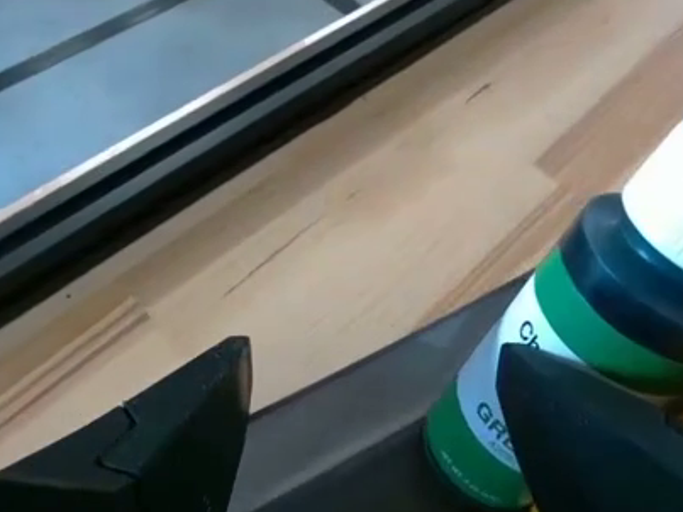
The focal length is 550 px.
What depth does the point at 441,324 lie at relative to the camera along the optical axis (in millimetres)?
176

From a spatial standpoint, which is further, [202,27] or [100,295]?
[202,27]

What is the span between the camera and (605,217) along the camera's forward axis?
9.2cm

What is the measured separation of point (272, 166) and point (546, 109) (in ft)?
0.375

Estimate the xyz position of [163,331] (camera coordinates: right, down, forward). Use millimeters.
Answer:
(-56, 24, 172)

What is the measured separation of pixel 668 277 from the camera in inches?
3.31

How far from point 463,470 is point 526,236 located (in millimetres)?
91

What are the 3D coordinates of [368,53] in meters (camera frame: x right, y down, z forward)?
(0.011, -0.080, 0.221)

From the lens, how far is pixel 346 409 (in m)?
0.160

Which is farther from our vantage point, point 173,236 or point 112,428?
point 173,236

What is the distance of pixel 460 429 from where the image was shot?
0.133 meters

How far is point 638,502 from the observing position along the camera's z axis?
0.217 ft

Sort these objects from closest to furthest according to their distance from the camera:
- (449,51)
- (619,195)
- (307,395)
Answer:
(619,195) < (307,395) < (449,51)

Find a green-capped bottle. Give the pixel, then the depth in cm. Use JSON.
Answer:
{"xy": [478, 409], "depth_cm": 12.6}

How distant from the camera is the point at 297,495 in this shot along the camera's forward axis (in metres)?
0.148

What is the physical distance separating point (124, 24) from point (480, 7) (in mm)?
1712

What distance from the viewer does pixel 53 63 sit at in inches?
62.68

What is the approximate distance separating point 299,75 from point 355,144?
3.3 cm
